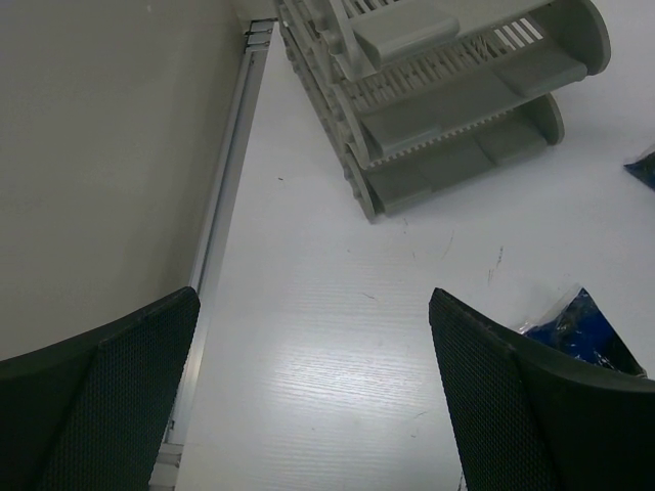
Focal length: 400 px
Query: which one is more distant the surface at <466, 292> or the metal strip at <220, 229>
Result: the metal strip at <220, 229>
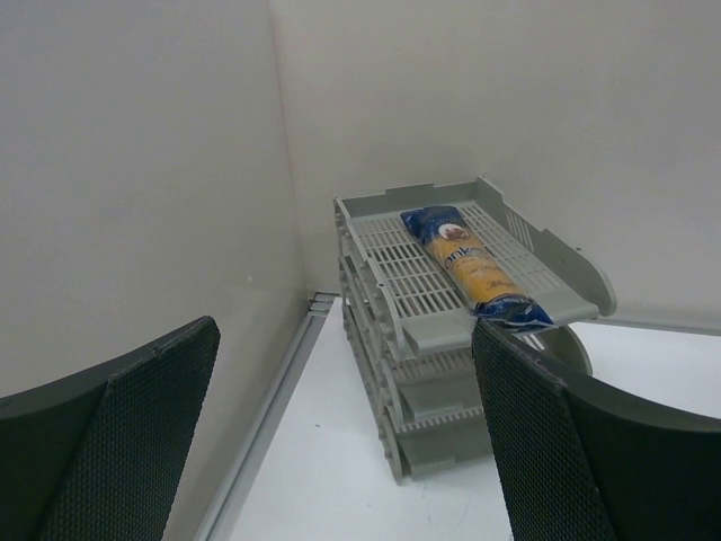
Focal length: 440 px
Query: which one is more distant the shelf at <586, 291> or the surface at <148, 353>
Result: the shelf at <586, 291>
